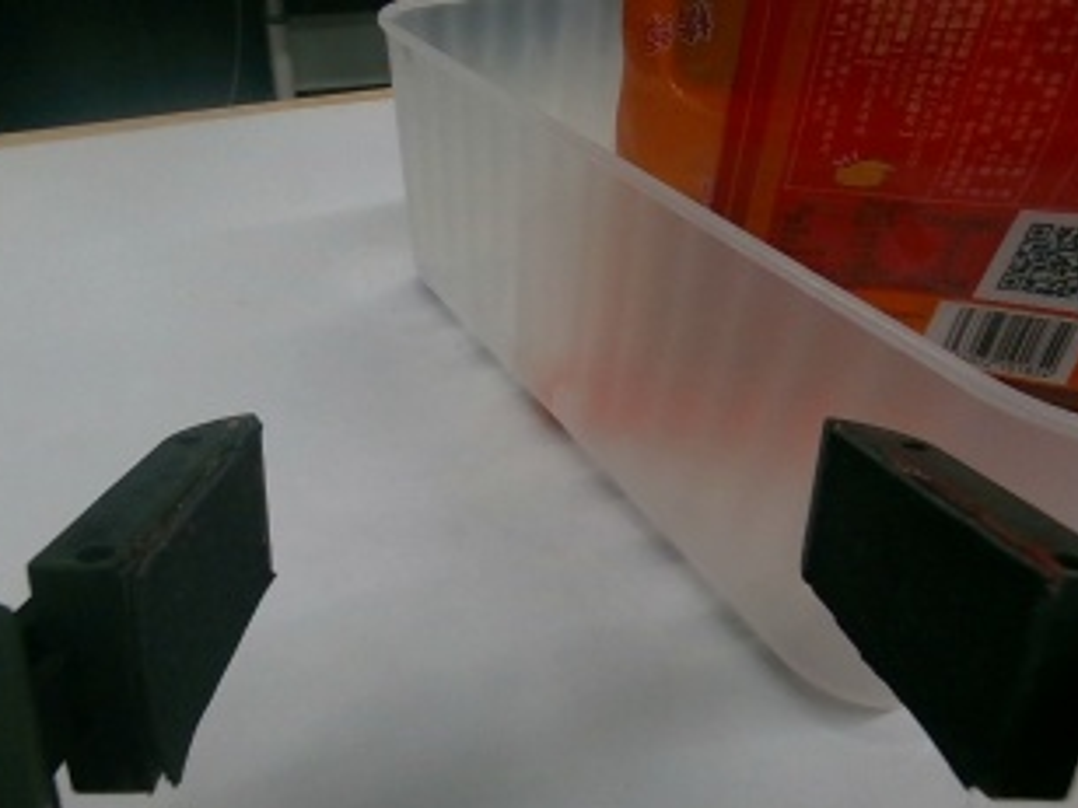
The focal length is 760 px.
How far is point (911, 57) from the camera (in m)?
0.172
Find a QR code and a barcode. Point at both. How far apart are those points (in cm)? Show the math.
QR code: at (1065, 253), depth ≈ 18.2 cm
Barcode: at (1023, 344), depth ≈ 19.5 cm
Gap across the image ≈ 2.1 cm
Depth gap = 19.5 - 18.2 = 1.3 cm
Straight-line distance = sqrt(gap across the image^2 + depth gap^2) = sqrt(2.1^2 + 1.3^2) = 2.5 cm
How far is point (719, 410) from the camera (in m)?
0.166
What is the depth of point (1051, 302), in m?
0.188
